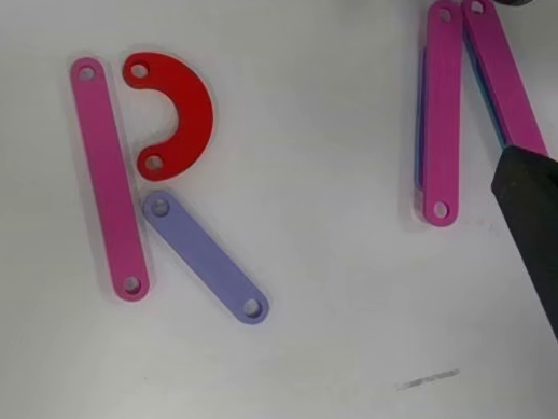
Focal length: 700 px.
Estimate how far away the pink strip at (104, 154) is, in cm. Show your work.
Physical span ≈ 13.0 cm
Edges: (85, 59), (135, 301)
Span in the image = √((135 − 85)² + (301 − 59)²) = 247 px
Depth = focal length × physical span ÷ span in the image = 700 × 13.0 ÷ 247 = 36.8 cm
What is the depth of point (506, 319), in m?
0.388
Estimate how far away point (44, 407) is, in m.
0.345
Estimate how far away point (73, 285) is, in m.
0.355
